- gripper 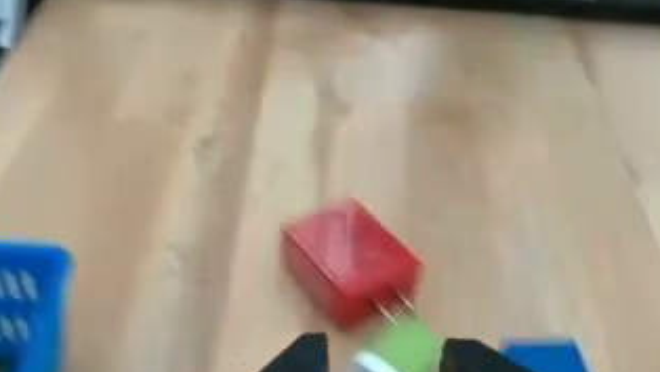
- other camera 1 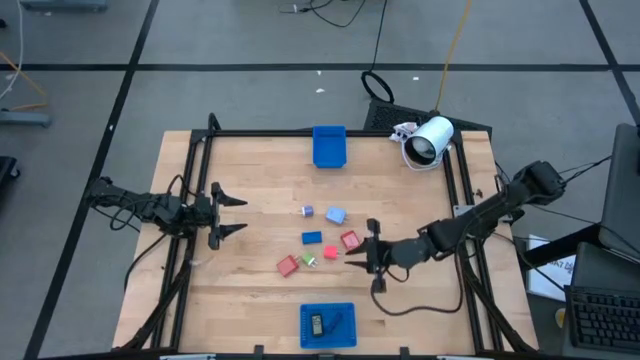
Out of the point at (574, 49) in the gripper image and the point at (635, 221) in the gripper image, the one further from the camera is the point at (574, 49) in the gripper image.
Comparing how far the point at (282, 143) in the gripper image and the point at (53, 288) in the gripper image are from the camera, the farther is the point at (282, 143) in the gripper image.
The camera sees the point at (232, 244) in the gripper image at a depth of 35.6 cm.
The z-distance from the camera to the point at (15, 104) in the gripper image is 43.3 cm.
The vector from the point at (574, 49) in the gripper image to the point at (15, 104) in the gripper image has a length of 40.6 cm.
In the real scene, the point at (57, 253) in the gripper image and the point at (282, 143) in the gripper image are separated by 18.3 cm, point to point.
